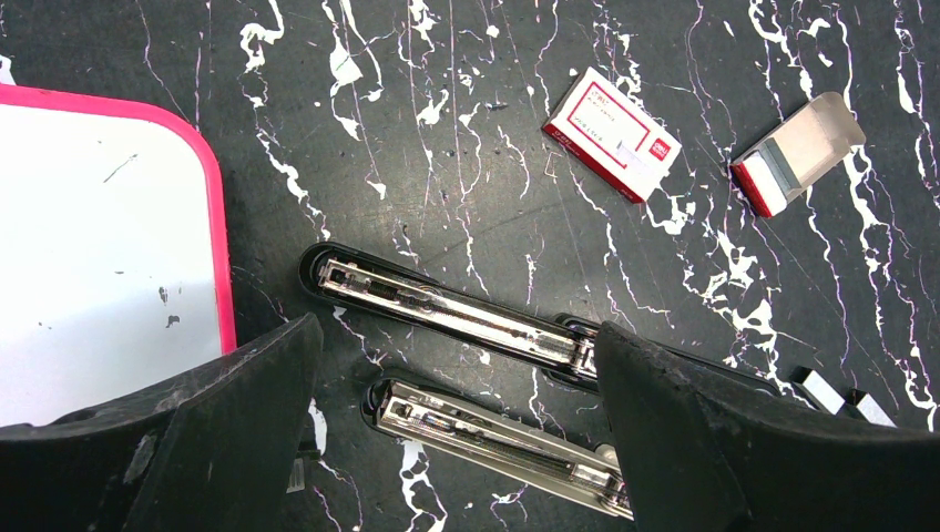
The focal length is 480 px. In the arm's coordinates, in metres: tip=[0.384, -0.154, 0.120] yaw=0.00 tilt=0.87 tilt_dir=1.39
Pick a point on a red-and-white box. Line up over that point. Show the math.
Red-and-white box: pixel (599, 124)
Going straight down, the gripper lands at: (421, 304)
Offset right in the image ≈ 0.096 m
Offset up in the image ≈ 0.093 m
Image right, in the arm's axes = (cos(yaw), sin(yaw)) = (cos(0.00), sin(0.00)) = (1.000, 0.000)
Image up, in the arm's axes = (-sin(yaw), cos(yaw)) = (0.000, 1.000)
Move = offset right × image right + offset up × image up = 0.096 × (1.000, 0.000) + 0.093 × (0.000, 1.000) = (0.096, 0.093) m
New position = tip + move = (0.384, -0.154) + (0.096, 0.093) = (0.480, -0.061) m
Length of the move = √(0.096² + 0.093²) = 0.134 m
Lined up already (within 0.02 m)? 0.134 ≥ 0.02, so no
